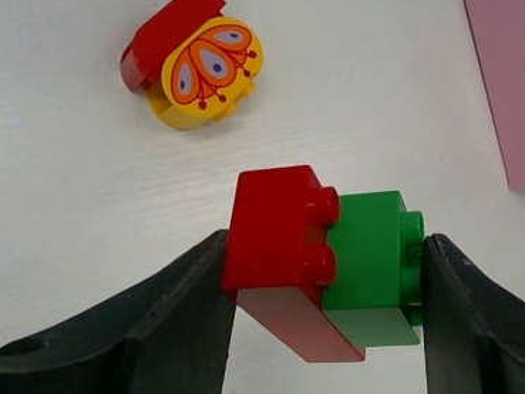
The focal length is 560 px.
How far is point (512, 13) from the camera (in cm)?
40.4
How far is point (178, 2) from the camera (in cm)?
28.2
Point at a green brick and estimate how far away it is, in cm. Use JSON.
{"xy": [373, 300], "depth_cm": 12.9}
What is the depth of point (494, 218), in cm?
42.8
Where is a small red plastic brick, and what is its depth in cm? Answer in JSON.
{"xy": [197, 6], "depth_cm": 28.7}
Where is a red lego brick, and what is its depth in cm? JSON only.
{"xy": [279, 266], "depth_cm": 12.1}
